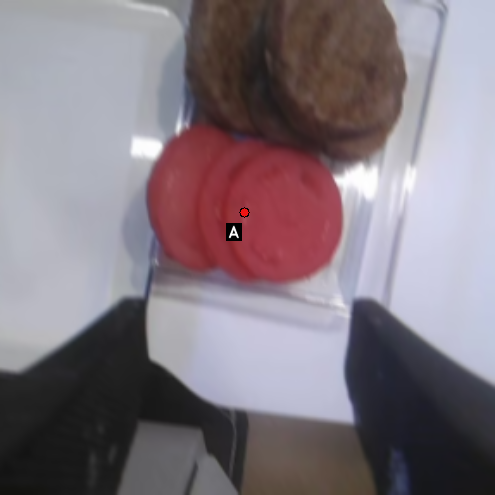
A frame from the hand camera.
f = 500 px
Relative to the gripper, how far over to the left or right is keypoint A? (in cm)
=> Looks like 0.1 cm left.
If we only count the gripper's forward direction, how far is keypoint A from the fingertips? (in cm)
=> Around 15.6 cm to go.
